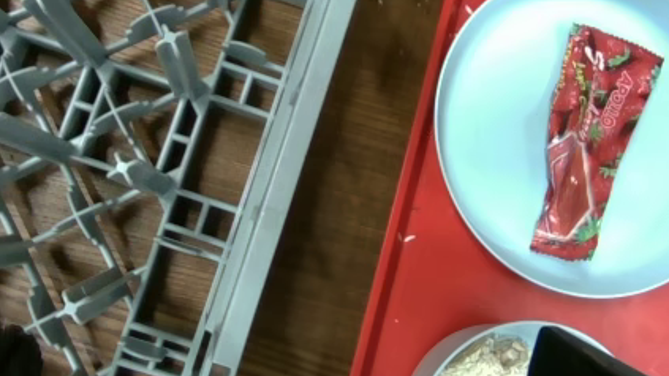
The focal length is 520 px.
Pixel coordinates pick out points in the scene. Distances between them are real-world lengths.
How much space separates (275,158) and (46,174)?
14.6 centimetres

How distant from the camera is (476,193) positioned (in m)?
0.299

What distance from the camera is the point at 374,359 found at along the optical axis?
0.284 metres

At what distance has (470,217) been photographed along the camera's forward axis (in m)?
0.291

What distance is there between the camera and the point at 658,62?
31.4 centimetres

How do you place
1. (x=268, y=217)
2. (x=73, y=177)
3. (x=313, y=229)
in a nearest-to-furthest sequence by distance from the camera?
(x=268, y=217) → (x=73, y=177) → (x=313, y=229)

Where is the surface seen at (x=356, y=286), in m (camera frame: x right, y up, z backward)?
(0.011, -0.055, -0.288)

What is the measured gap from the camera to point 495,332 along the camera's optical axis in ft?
0.916

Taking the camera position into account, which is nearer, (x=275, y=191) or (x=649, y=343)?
(x=275, y=191)

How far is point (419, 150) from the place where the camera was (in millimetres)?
295

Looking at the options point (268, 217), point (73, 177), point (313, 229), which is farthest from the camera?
point (313, 229)

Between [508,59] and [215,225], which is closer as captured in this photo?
[215,225]

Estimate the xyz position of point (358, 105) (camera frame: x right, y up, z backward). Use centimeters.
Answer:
(1.3, 4.8, -29.5)

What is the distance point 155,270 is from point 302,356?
0.092 meters

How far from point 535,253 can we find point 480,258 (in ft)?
0.103

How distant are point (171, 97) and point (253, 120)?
0.047 metres

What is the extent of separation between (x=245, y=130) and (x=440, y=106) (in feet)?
0.353

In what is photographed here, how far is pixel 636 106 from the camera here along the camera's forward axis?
31.2 centimetres

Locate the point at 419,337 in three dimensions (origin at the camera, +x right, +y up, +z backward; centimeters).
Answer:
(4.6, -8.2, -29.1)

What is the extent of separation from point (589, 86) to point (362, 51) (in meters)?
0.131

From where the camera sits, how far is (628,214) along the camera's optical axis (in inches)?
12.41

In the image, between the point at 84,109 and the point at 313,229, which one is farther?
the point at 313,229

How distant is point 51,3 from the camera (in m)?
0.183
